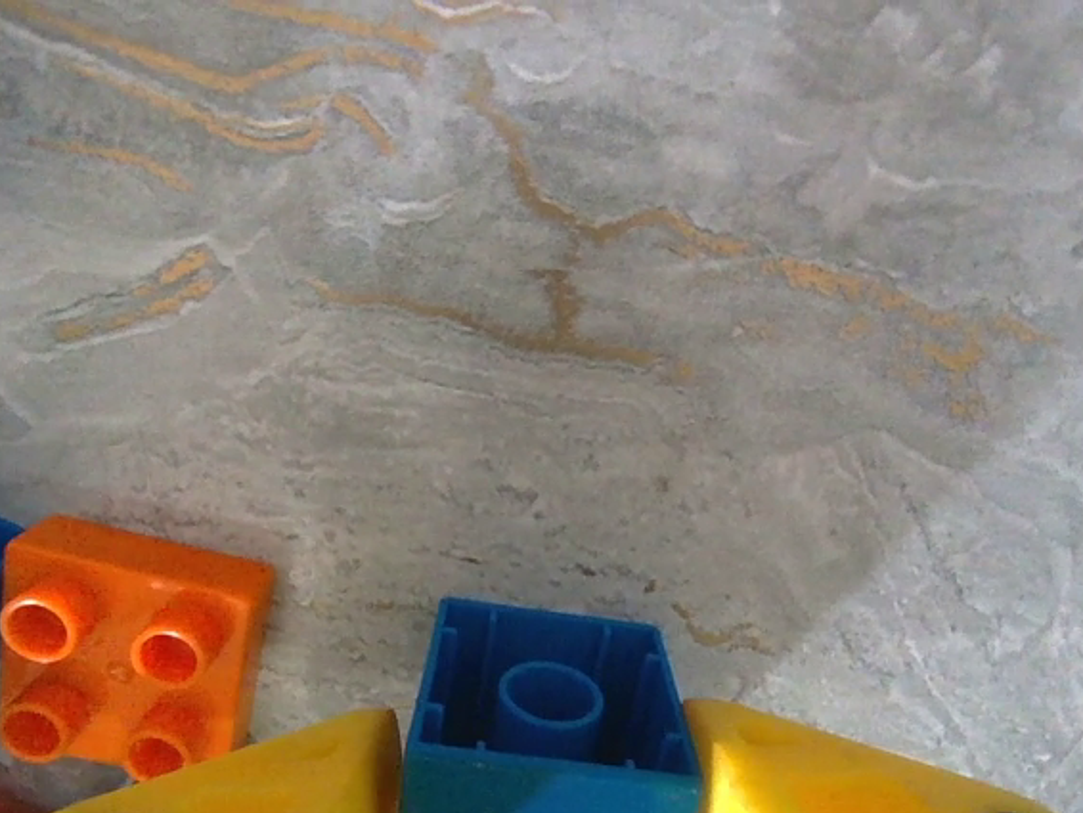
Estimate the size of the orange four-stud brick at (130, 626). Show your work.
True size ≈ 3.3 cm
Endpoints: (108, 763), (146, 537)
Apparent size = √((146 - 108)² + (763 - 537)²) = 229 px
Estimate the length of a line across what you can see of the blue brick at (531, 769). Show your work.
True size ≈ 3.1 cm
Endpoints: (406, 755), (699, 788)
Apparent size = √((699 - 406)² + (788 - 755)²) = 295 px
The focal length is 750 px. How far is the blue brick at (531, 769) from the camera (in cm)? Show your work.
Distance from the camera = focal length × true size / apparent size = 750 × 3.1 / 295 = 7.9 cm
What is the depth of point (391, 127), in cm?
8.6
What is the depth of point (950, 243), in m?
0.090
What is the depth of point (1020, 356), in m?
0.095
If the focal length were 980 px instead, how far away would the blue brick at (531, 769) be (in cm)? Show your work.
Distance from the camera = focal length × true size / apparent size = 980 × 3.1 / 295 = 10.3 cm
